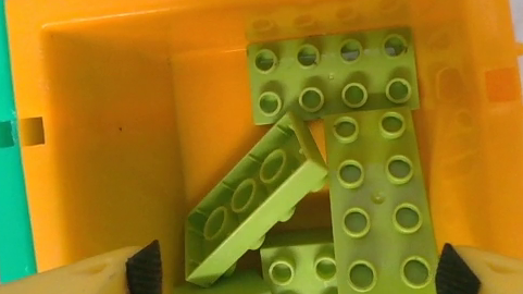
With x counting up from the image's left edge, would assigning the lime green lego at (257, 196)'s x to the lime green brick at (380, 215) by mistake give an x that is too large or too small? Too small.
Shifting my gaze from the lime green lego at (257, 196) to the lime green brick at (380, 215) in this shot, do my eyes move left or right? Right.
